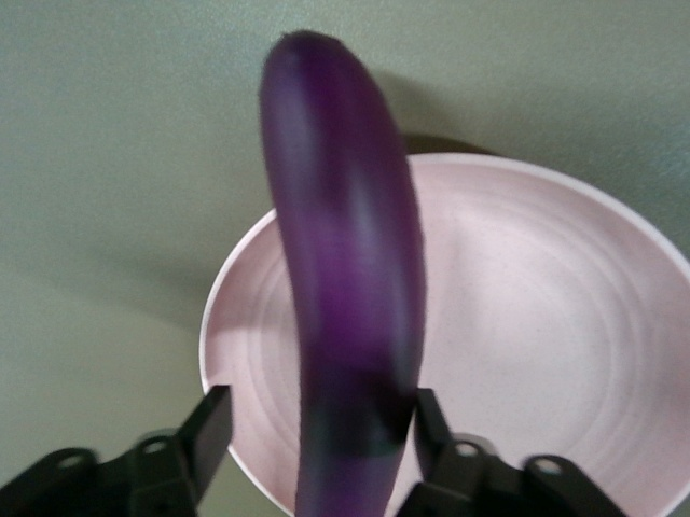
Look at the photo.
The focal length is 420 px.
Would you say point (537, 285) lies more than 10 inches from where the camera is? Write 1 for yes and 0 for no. 0
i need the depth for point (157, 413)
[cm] ~23.1 centimeters
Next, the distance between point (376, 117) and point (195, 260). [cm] ~11.8 centimeters
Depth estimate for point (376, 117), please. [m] ~0.108 meters
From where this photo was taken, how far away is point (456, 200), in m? ~0.150 meters
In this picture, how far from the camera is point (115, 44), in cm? ~16.0 centimeters
